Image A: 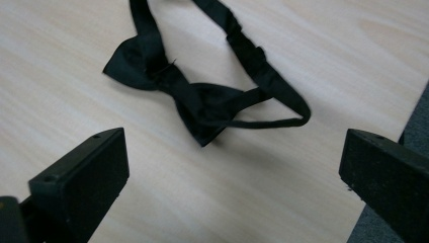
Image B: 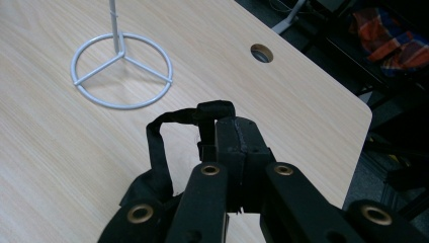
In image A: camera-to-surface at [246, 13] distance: 168 mm
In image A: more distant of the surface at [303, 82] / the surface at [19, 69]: The surface at [19, 69]
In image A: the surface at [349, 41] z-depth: 158 mm
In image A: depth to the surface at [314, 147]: 153 mm
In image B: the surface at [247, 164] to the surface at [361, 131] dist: 425 mm
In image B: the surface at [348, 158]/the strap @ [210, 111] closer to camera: The strap @ [210, 111]
